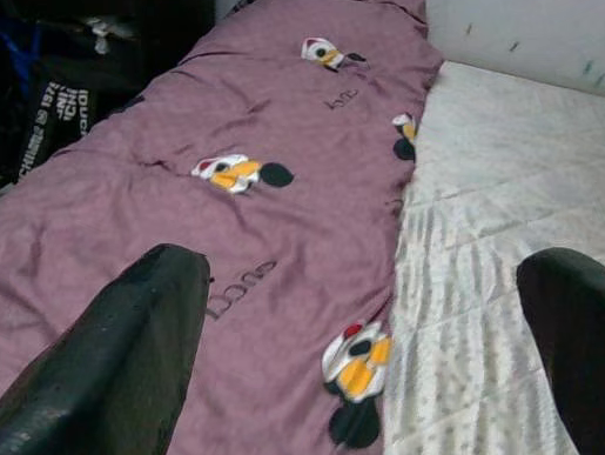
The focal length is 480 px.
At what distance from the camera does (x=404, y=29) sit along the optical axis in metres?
1.068

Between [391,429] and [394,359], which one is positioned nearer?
[391,429]

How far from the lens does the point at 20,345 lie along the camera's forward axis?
422 mm

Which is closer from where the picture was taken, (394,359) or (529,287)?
(529,287)

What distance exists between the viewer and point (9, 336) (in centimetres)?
42.8

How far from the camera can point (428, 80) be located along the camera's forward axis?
3.280 ft

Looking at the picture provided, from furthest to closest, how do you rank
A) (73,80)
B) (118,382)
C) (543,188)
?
(73,80) > (543,188) > (118,382)

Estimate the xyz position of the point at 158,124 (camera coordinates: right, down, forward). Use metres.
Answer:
(-0.222, -0.158, 0.753)

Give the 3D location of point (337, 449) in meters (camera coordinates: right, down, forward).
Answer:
(0.028, 0.174, 0.370)

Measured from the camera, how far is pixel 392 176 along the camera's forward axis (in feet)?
2.272

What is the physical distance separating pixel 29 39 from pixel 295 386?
1192 millimetres

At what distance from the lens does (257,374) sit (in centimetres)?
41.7

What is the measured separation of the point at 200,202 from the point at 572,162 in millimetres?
674

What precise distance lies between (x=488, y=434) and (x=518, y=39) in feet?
3.443

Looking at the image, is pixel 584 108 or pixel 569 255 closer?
pixel 569 255

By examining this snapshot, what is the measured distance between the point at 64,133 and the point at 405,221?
82.1 centimetres

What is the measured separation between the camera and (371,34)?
105.5 cm

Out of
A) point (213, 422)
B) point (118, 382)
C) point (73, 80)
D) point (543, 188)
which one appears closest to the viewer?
point (118, 382)

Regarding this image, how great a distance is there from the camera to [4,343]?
16.61 inches

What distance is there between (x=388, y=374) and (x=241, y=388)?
0.480ft

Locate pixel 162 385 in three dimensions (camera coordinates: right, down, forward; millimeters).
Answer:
(-22, 25, 77)

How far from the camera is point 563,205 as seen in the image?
734mm

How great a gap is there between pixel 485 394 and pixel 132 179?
0.490 metres
